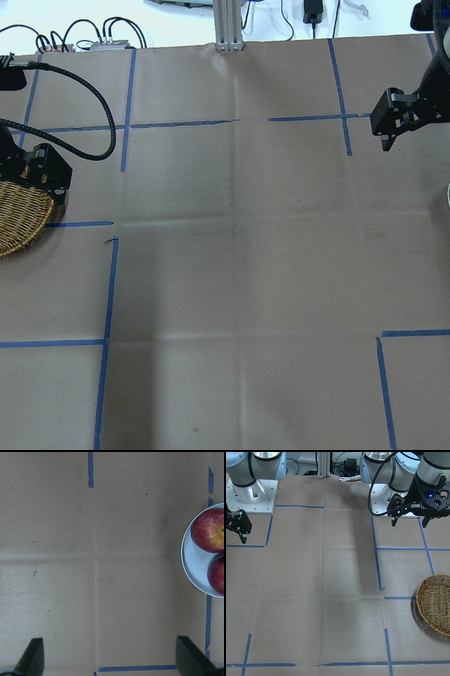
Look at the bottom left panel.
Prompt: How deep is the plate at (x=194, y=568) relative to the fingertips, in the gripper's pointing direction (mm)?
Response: 267 mm or so.

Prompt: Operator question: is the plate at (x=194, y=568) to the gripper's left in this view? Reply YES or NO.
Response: NO

